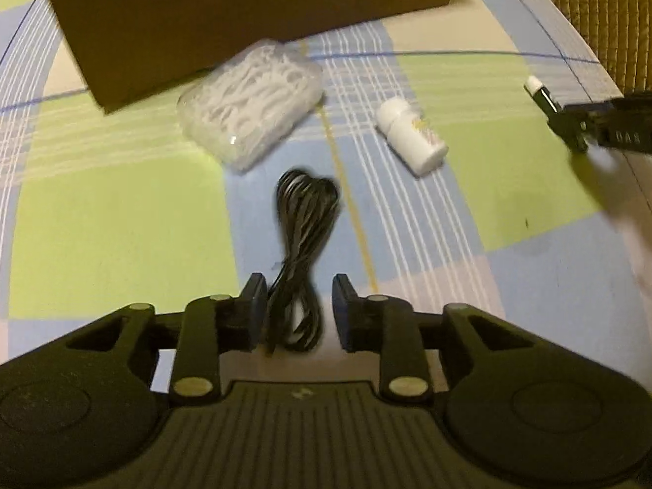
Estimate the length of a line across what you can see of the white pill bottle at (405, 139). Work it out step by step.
Real size ≈ 2.6 cm
Edges: (393, 150), (426, 122)
Apparent size = √((426 − 393)² + (150 − 122)²) = 43 px
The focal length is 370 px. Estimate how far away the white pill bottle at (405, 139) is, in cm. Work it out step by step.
Distance = focal length × real size / apparent size = 370 × 2.6 / 43 = 22.4 cm
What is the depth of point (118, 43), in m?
0.189
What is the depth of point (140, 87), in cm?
22.8
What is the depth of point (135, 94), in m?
0.231
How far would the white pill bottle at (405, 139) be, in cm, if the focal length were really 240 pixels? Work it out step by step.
Distance = focal length × real size / apparent size = 240 × 2.6 / 43 = 14.5 cm
